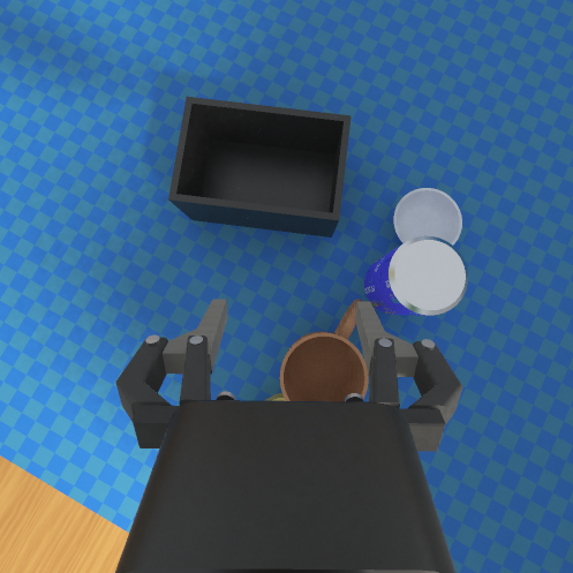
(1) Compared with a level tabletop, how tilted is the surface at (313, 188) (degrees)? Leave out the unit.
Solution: 0
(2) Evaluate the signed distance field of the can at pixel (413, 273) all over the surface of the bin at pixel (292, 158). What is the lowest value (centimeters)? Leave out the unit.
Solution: 6
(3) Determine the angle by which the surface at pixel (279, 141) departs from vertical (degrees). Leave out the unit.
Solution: 0
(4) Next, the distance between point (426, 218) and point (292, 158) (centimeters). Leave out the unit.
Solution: 17
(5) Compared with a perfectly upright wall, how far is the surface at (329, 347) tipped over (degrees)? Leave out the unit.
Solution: 90
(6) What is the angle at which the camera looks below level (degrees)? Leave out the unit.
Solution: 86
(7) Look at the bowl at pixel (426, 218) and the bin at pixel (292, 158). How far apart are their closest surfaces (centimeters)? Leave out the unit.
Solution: 6
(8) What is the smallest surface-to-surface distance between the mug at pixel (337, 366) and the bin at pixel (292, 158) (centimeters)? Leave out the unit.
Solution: 8
